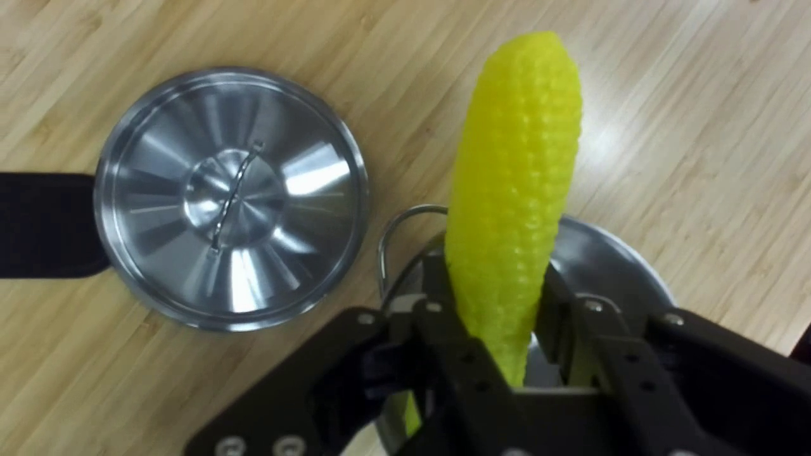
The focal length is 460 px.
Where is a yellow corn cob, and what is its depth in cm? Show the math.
Location: (514, 170)
Edges: (452, 190), (560, 215)
Size in the image = sqrt((560 - 452)**2 + (215 - 190)**2) = 111 px
Real size ~ 3.3 cm
Distance from the camera = focal length * real size / size in the image = 460 * 3.3 / 111 = 13.7 cm
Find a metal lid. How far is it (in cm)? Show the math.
Location: (232, 195)
Edges: (96, 184), (367, 214)
Size in the image = sqrt((367 - 96)**2 + (214 - 184)**2) = 273 px
Real size ~ 12.1 cm
Distance from the camera = focal length * real size / size in the image = 460 * 12.1 / 273 = 20.4 cm
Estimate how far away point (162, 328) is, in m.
0.22
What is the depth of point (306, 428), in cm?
8.5
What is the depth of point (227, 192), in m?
0.21
